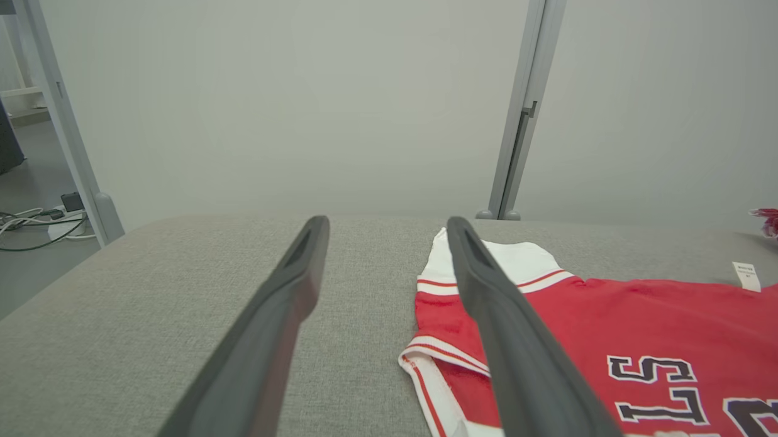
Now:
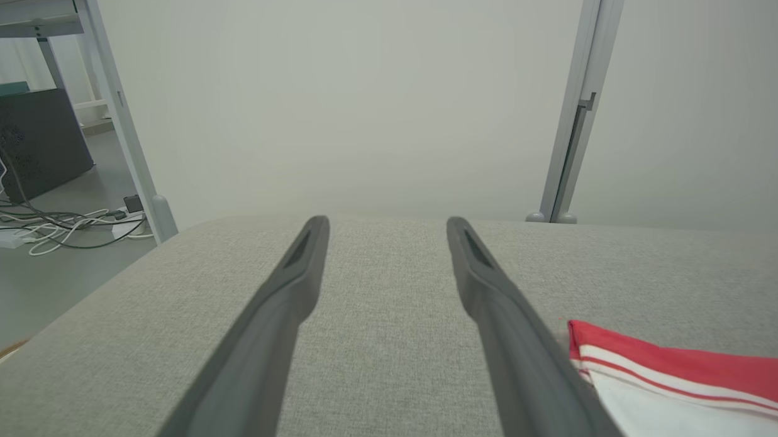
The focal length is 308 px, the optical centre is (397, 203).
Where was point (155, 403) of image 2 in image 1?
[113, 398]
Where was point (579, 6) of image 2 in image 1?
[523, 22]
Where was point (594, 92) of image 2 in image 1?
[535, 100]
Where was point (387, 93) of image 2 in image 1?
[346, 94]
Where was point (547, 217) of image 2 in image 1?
[495, 215]
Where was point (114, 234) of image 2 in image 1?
[51, 235]
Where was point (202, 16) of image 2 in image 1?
[152, 7]
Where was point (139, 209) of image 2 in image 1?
[79, 207]
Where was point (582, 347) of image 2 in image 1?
hidden
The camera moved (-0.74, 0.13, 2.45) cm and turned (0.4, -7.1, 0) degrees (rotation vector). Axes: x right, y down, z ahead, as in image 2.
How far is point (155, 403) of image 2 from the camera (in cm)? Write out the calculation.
Same point in image 1: (113, 398)
Lens distortion: too large to triangulate
Depth ≈ 19.6 cm
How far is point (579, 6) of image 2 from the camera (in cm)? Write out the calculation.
Same point in image 1: (523, 22)
Lens distortion: small
With the camera's turn undone = (523, 22) rotated by (-0.4, 7.1, 0) degrees = (570, 14)
Shift in x = 570 - 579 = -9 px, too small to triangulate
Depth ≈ 54.1 cm
